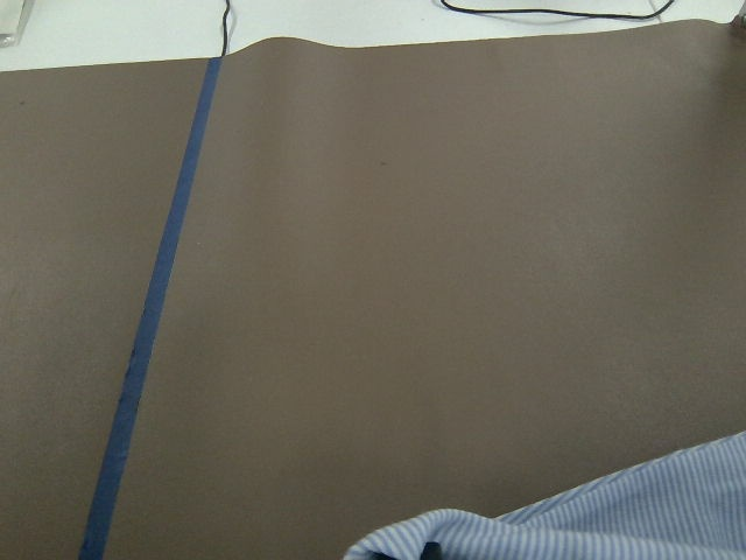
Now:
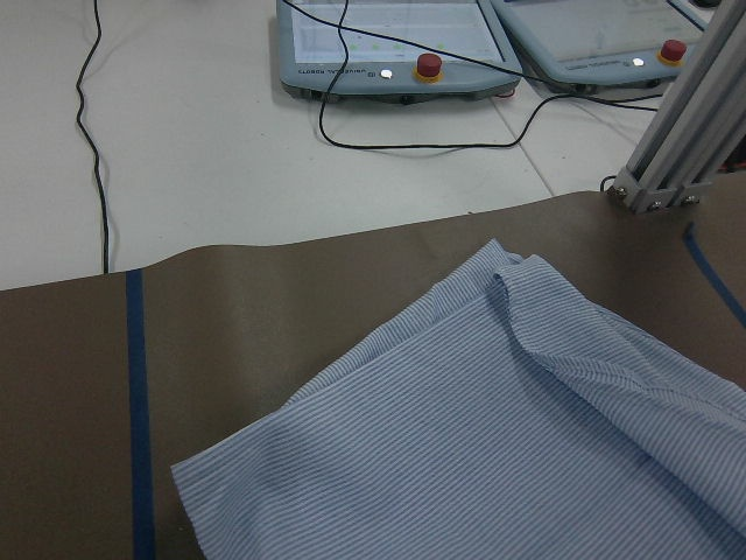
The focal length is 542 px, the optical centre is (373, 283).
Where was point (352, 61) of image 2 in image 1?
out of view
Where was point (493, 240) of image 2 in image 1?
[570, 53]
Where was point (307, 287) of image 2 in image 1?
[365, 82]
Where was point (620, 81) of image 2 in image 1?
out of view
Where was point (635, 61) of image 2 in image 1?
out of view
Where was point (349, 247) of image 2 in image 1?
[416, 54]
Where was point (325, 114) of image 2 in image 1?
out of view
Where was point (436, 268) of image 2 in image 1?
[501, 77]
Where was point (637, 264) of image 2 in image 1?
[744, 94]
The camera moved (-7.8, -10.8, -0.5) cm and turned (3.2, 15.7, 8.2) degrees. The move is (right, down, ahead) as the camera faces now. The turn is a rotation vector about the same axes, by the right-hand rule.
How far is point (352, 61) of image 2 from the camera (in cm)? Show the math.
In image 1: out of view, so can't triangulate
Depth: about 64.9 cm
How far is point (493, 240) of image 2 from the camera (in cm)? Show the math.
In image 1: (570, 53)
Lens distortion: small
Without the rotation = (570, 53) rotated by (-3.2, -15.7, -8.2) degrees = (382, 85)
Parallax in y = 85 - 240 = -155 px
Pixels from centre = 85 - 283 = -198 px
Depth = (focal length * move down - pixels from centre * move ahead) / parallax = (542 * (-10.8) - (-198) * (-0.5)) / (-155) = (-5853.6 - 99) / (-155) = -5952.6 / (-155) = 38.4 cm
